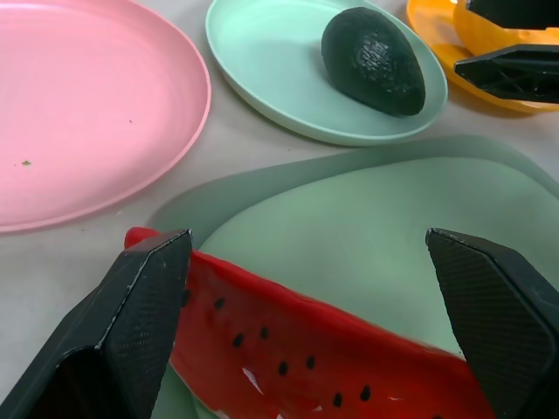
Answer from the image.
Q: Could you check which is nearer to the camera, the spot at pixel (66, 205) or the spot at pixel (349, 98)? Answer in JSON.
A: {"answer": "spot at pixel (66, 205)"}
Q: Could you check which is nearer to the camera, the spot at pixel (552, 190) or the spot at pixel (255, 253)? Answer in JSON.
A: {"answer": "spot at pixel (255, 253)"}
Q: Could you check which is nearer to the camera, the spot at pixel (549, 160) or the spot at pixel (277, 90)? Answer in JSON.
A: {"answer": "spot at pixel (277, 90)"}
